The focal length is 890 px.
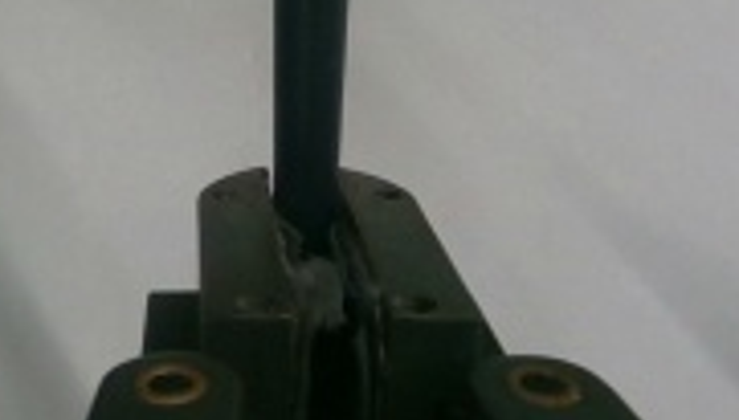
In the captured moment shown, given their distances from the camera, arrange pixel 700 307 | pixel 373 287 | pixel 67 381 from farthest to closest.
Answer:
1. pixel 700 307
2. pixel 67 381
3. pixel 373 287

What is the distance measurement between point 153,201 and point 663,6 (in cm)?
16.1

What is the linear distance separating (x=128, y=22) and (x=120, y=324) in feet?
0.276

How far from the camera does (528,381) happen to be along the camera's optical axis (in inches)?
3.04

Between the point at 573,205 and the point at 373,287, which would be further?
the point at 573,205

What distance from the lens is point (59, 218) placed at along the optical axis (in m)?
0.187

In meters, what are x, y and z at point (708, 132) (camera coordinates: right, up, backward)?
(0.086, 0.020, -0.247)

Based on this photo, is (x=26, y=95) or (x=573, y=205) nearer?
(x=26, y=95)

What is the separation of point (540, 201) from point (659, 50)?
68mm

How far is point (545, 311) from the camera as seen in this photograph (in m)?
0.205

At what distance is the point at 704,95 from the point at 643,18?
29mm

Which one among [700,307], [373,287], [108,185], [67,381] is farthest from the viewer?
[700,307]

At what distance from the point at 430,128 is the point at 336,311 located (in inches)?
5.56

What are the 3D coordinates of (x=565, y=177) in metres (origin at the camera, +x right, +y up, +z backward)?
(0.046, 0.008, -0.228)

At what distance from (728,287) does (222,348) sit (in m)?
0.173

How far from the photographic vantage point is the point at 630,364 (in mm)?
204

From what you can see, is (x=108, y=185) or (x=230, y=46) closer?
(x=108, y=185)

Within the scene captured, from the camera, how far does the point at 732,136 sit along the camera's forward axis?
0.815ft

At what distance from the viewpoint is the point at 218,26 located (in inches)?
8.91

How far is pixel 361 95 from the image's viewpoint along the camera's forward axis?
0.226 meters

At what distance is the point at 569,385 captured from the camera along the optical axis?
77 millimetres

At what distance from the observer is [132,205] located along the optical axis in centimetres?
19.3

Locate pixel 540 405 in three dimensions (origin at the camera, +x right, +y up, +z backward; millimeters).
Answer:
(13, -15, -73)
